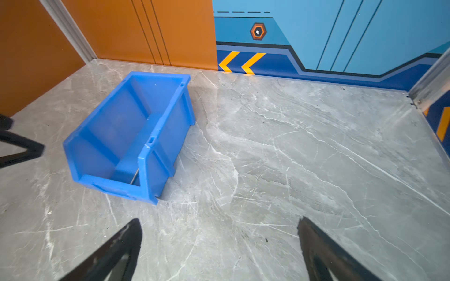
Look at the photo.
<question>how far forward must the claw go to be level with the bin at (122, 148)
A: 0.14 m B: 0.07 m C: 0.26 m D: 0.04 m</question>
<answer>C</answer>
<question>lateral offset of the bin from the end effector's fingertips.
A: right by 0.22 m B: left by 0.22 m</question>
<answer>B</answer>
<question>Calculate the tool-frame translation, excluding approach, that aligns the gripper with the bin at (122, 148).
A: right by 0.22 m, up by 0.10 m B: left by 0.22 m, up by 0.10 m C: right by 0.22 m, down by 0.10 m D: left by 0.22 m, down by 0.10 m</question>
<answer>D</answer>
